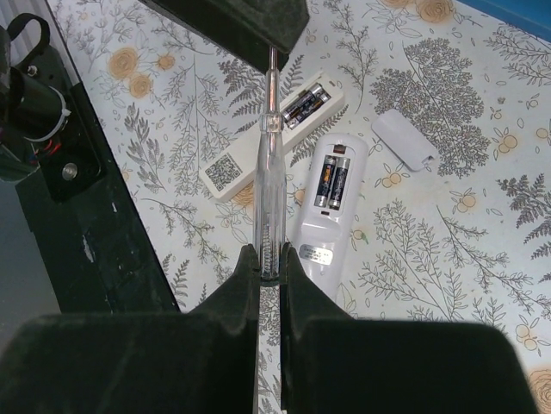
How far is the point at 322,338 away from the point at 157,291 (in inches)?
12.77

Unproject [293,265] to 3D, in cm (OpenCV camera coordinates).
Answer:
(0.6, 1.9, 11.8)

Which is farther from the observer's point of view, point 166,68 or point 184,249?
point 166,68

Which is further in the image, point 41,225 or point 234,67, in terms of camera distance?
point 41,225

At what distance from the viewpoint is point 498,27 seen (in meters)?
0.294

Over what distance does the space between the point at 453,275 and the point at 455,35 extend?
0.212m

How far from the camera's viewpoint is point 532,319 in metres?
0.252

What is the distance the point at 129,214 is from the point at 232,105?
155mm

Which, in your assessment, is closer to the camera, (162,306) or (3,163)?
(162,306)

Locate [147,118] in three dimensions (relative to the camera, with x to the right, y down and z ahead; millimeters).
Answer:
(-138, -99, 364)

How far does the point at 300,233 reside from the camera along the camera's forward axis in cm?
28.4

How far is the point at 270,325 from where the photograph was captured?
0.297m

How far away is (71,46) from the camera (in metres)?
0.410

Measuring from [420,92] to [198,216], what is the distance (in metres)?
0.235

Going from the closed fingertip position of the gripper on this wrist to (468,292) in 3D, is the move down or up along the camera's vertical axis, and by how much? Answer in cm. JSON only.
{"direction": "down", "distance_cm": 4.6}

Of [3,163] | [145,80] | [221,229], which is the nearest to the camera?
[221,229]

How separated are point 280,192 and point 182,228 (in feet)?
0.712

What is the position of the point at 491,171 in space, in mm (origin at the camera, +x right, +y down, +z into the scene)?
(177, -33, 276)

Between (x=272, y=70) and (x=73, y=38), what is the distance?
0.389 m

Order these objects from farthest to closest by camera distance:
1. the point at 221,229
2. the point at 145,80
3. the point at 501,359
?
1. the point at 145,80
2. the point at 221,229
3. the point at 501,359

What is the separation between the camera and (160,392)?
30 millimetres

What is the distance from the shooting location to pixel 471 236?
10.67 inches

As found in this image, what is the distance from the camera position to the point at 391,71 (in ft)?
1.015

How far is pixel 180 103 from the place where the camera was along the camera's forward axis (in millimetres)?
358

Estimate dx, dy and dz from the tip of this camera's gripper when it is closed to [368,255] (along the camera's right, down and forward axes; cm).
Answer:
(8.0, 1.9, 13.8)

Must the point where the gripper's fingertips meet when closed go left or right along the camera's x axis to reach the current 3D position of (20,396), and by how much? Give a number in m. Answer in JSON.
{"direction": "left", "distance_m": 0.021}

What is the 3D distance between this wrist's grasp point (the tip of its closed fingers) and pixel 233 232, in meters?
0.174
